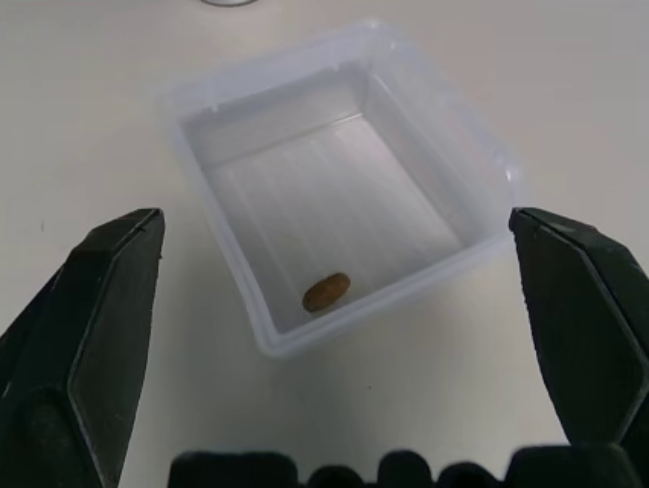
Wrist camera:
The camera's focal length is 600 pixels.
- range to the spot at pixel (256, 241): 243 mm.
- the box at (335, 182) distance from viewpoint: 263 mm.
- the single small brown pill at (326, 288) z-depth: 224 mm.
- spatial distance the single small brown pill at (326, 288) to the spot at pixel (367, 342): 24 mm.
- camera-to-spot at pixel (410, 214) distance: 254 mm.
